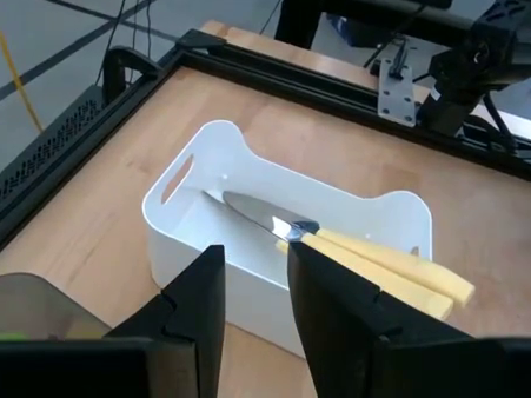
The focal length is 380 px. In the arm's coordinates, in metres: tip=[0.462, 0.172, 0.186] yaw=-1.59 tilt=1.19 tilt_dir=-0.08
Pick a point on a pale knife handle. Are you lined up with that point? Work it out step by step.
Pale knife handle: pixel (419, 270)
Going straight down, the gripper lands: below the picture
Offset right in the picture ≈ 0.133 m
Offset up in the picture ≈ 0.076 m
Picture right, in the arm's axes = (cos(yaw), sin(yaw)) = (cos(-1.59), sin(-1.59)) = (-0.019, -1.000)
Picture up, in the arm's axes = (-sin(yaw), cos(yaw)) = (1.000, -0.019)
Move = offset right × picture right + offset up × picture up = 0.133 × (-0.019, -1.000) + 0.076 × (1.000, -0.019) = (0.073, -0.134) m
Target = tip + move = (0.462, 0.172) + (0.073, -0.134) = (0.535, 0.038) m
Distance to move = √(0.073² + (-0.134)²) = 0.153 m
Lined up (within 0.02 m)? 0.153 ≥ 0.02, so no
